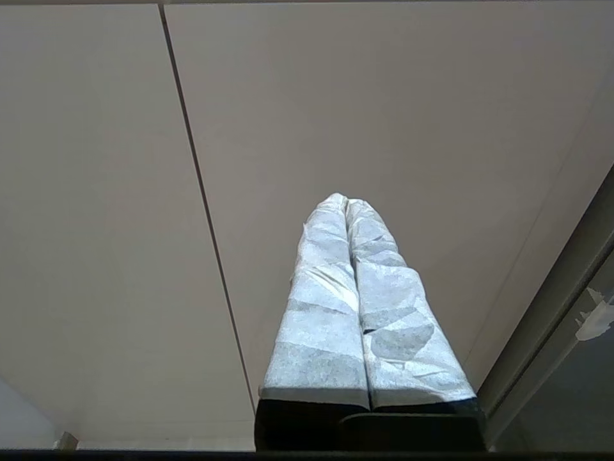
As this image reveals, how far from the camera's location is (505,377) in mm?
765

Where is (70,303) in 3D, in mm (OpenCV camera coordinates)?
(-362, 111, 632)

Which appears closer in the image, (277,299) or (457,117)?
(457,117)

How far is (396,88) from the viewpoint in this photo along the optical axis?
0.396 meters

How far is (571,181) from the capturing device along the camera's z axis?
47.6 centimetres

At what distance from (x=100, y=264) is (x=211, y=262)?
0.510ft

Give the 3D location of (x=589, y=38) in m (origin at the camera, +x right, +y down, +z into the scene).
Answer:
(0.251, -0.171, 0.366)

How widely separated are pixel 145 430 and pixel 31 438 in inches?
9.05

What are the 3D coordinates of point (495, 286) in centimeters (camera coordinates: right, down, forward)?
(27.9, 8.3, 60.7)

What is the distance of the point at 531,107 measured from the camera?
412 mm

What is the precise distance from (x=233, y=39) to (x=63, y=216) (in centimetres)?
31.3

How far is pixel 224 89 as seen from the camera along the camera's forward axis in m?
0.395

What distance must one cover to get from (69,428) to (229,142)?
895mm

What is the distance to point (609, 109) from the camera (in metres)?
0.414

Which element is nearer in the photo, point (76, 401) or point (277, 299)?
point (277, 299)

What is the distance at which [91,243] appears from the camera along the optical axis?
542 mm

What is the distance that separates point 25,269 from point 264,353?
15.15 inches

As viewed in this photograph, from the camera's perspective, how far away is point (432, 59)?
0.377 m

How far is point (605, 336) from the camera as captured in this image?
1.859 feet

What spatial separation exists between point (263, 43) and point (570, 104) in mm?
306

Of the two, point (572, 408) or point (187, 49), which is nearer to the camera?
point (187, 49)

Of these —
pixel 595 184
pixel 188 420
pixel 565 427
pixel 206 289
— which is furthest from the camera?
pixel 188 420

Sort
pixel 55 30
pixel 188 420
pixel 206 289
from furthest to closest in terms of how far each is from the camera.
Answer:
pixel 188 420 > pixel 206 289 > pixel 55 30
